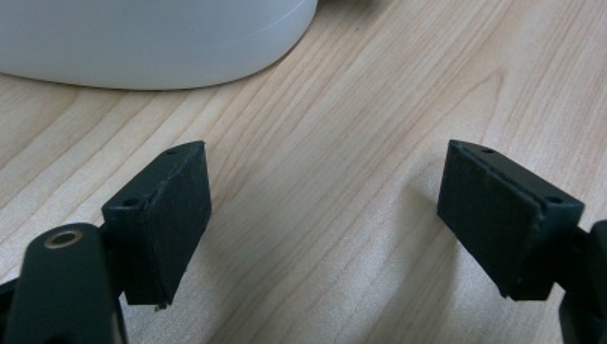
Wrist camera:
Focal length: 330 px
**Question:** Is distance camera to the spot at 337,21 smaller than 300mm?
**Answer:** Yes

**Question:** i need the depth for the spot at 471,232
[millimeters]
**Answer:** 78mm

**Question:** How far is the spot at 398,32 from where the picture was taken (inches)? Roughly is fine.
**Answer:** 5in

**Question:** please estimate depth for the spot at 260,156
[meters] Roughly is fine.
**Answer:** 0.11m

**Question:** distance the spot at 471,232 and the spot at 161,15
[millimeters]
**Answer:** 102mm

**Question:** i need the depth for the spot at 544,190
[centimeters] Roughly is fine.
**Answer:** 6cm

